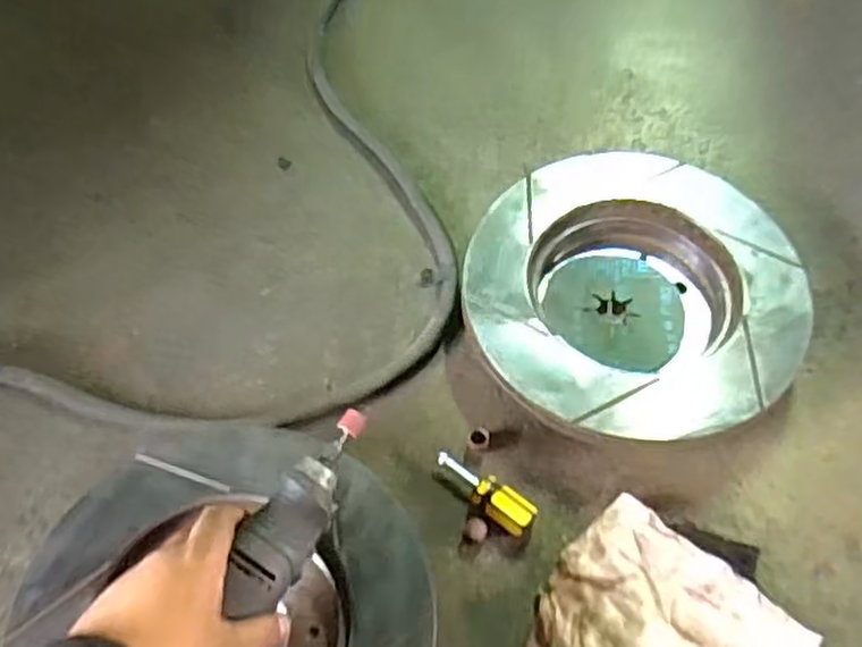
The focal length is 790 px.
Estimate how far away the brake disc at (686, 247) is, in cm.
61.8
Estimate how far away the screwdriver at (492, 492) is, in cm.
54.6
